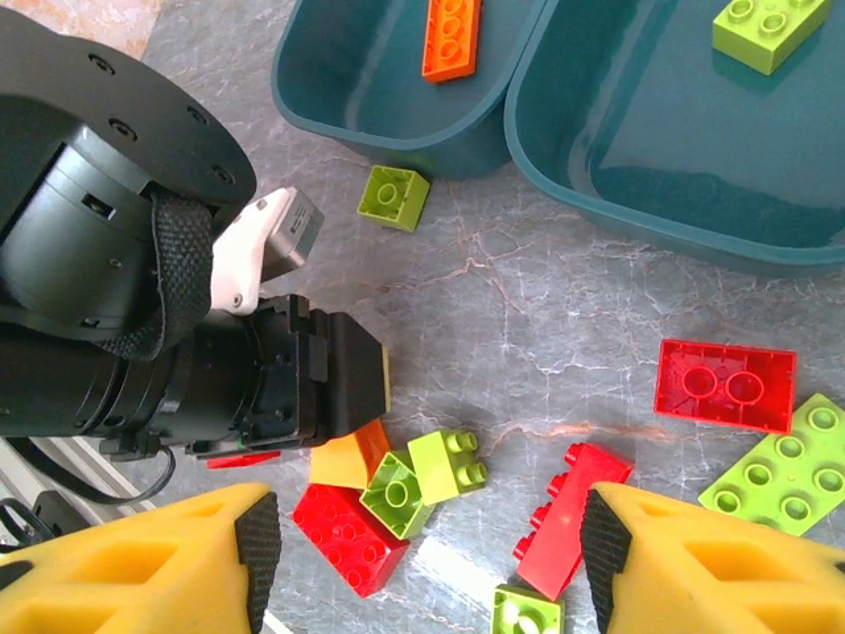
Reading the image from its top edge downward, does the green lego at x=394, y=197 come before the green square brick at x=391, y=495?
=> yes
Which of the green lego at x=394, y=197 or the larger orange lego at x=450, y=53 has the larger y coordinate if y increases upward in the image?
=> the larger orange lego
